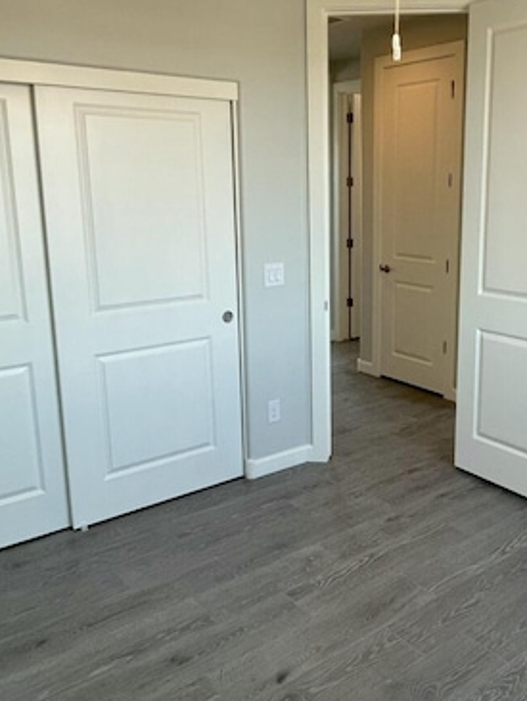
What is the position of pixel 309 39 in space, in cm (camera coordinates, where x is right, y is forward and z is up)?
(24, 304, 152)

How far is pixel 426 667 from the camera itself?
6.65 ft

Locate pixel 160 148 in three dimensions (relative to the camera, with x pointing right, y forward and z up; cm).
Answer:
(-43, 288, 90)

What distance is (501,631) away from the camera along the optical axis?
2151 mm

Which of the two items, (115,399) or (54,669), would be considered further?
(115,399)

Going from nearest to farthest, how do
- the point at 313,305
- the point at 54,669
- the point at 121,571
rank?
the point at 54,669 → the point at 121,571 → the point at 313,305

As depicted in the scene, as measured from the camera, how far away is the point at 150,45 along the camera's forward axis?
2732 millimetres

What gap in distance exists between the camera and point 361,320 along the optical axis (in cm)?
569

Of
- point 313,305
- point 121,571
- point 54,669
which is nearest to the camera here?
point 54,669

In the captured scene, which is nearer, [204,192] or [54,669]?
[54,669]

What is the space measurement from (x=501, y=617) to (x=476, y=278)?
1.53 meters

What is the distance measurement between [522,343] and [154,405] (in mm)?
1734

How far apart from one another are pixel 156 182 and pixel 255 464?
149cm

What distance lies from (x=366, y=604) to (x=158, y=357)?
1429 mm

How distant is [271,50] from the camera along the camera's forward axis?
3000 millimetres

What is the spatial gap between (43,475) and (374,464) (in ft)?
5.38

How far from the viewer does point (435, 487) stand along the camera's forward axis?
318 cm

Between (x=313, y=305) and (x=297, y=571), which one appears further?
(x=313, y=305)

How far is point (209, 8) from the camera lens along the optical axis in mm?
2826

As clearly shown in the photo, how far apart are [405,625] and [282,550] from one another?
2.17ft

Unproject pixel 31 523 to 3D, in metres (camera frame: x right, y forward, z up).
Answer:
(-0.95, 2.93, -0.72)

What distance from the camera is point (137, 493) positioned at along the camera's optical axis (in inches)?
123

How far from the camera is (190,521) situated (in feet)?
9.97
